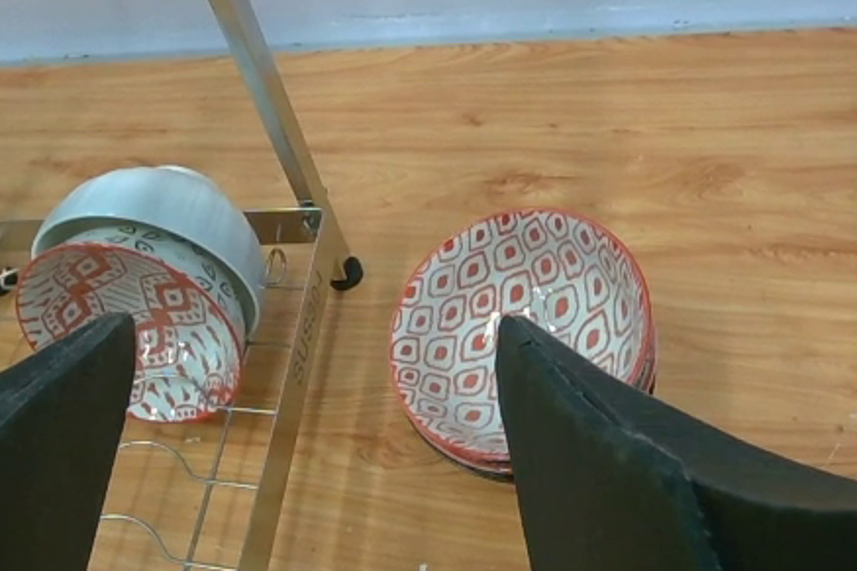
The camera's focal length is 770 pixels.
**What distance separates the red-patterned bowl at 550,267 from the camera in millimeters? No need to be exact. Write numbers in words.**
three hundred seventy-one millimetres

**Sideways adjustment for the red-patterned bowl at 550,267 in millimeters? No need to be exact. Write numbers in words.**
right by one hundred six millimetres

